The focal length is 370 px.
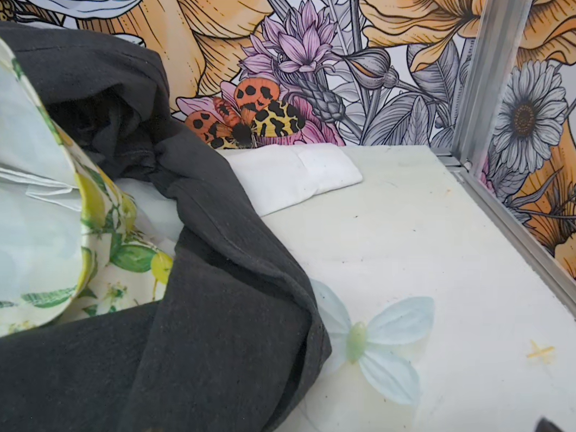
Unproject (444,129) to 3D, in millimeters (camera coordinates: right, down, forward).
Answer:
(227, -116, 499)

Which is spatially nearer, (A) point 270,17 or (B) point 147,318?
(B) point 147,318

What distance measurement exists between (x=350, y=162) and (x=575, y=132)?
9.09 inches

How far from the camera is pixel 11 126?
212 mm

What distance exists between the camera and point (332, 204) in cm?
36.2

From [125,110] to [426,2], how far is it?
1.126ft

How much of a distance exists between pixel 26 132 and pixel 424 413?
0.250 meters

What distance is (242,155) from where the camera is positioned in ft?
1.385

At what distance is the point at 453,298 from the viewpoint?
25.6cm

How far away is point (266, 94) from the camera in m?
0.467

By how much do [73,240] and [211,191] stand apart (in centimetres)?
12.2

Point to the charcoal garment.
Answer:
[204, 284]

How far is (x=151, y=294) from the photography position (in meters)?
0.195

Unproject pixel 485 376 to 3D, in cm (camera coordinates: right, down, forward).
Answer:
(12.2, 9.3, 20.4)

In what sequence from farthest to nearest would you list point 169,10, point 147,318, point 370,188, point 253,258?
point 169,10
point 370,188
point 253,258
point 147,318

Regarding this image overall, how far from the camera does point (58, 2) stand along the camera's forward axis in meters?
0.415

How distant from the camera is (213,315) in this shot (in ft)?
0.555

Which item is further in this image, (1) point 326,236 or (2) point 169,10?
(2) point 169,10
